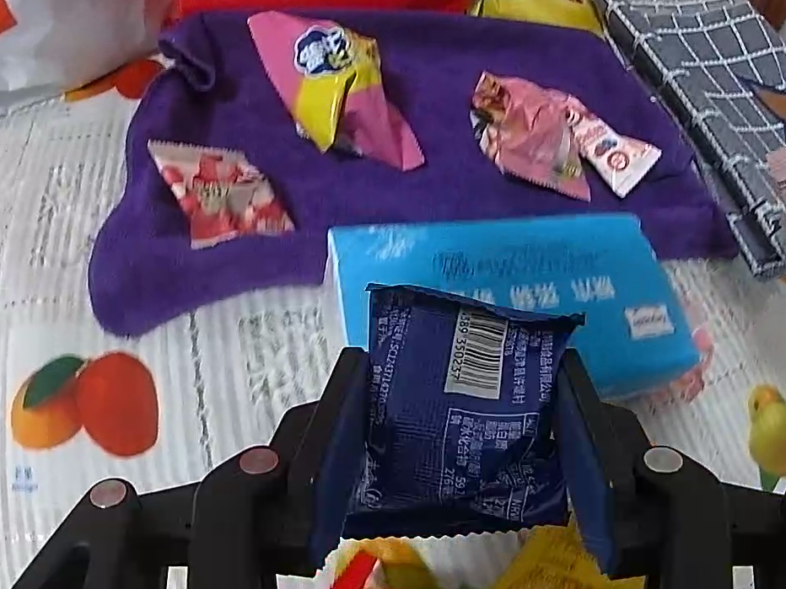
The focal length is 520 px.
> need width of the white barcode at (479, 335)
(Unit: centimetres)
My estimate is 1.2 centimetres.
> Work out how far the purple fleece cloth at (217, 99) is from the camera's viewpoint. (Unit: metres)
I'd say 0.309 metres.
